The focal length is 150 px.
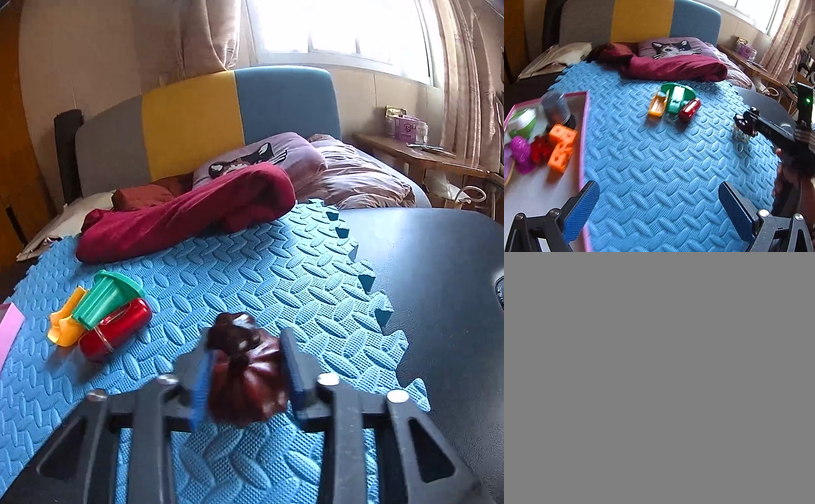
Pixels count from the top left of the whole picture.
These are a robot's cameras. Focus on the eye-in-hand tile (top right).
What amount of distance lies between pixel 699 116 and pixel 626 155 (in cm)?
16.9

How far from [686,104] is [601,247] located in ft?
0.865

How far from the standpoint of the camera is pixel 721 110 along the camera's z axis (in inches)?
12.86

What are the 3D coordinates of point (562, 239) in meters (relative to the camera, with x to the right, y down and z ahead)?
(-0.045, 0.051, 0.040)

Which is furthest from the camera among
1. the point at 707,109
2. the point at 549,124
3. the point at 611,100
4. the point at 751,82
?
the point at 751,82

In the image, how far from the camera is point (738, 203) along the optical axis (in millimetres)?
72

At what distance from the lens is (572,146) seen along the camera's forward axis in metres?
0.176

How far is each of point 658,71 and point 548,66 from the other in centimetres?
44.4

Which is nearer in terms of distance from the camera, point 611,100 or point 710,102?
point 611,100

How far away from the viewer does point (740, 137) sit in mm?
274

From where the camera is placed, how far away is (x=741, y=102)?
1.286 ft

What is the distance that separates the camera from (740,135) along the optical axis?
279mm

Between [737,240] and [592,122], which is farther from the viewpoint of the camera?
[592,122]

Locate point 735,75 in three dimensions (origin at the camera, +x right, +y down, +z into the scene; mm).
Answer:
(352, -245, 584)

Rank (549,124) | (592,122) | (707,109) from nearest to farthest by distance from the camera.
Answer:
(549,124), (592,122), (707,109)

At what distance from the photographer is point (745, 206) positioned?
67 mm

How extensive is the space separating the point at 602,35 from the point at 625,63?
1.989 feet

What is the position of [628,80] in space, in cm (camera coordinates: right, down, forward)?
(-7.4, -11.3, 34.0)

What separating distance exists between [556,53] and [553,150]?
631mm

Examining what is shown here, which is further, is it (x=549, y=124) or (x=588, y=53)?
(x=588, y=53)

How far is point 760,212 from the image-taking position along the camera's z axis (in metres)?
0.058

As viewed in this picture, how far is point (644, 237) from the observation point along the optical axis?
0.415 feet

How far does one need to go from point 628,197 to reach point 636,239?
0.053m
